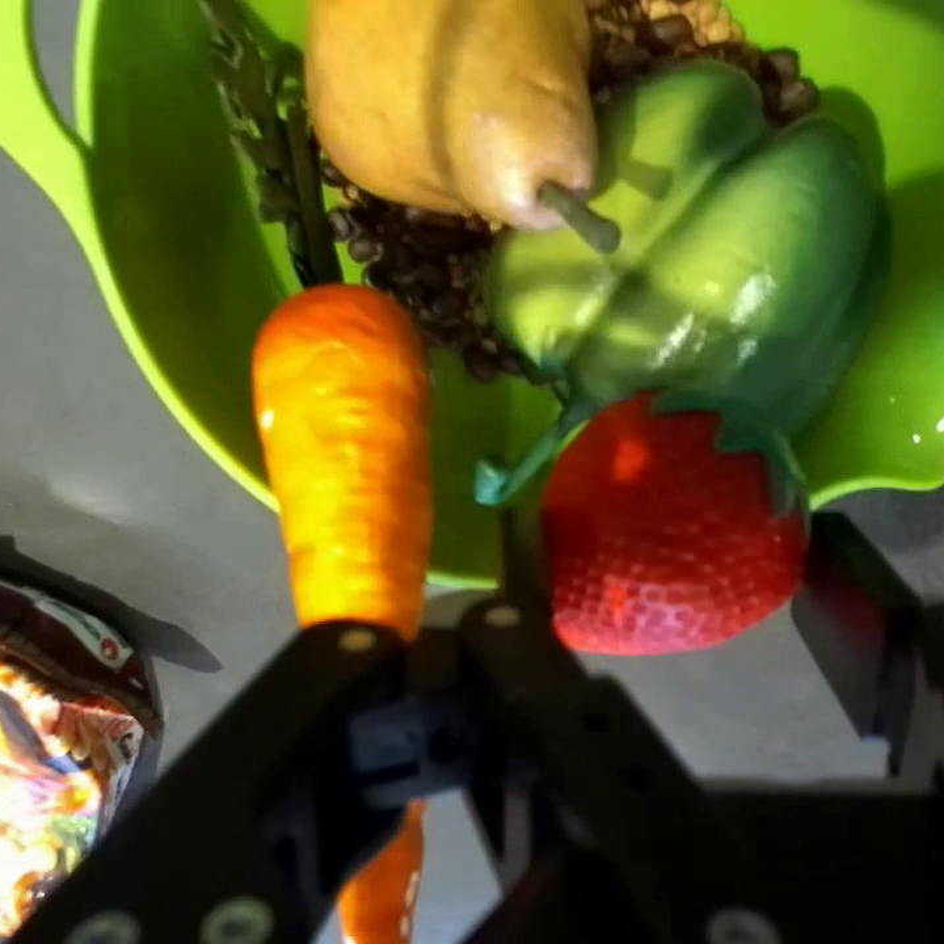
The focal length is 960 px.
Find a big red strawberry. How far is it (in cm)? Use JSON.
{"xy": [668, 578], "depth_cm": 15.0}
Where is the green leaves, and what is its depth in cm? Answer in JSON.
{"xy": [774, 452], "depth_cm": 15.8}
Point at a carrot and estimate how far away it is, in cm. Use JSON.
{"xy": [346, 447], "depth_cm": 18.5}
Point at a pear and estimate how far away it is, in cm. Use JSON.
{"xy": [441, 105], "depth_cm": 18.3}
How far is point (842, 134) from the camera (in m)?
0.192
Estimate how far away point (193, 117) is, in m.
0.228
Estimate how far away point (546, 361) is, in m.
0.208
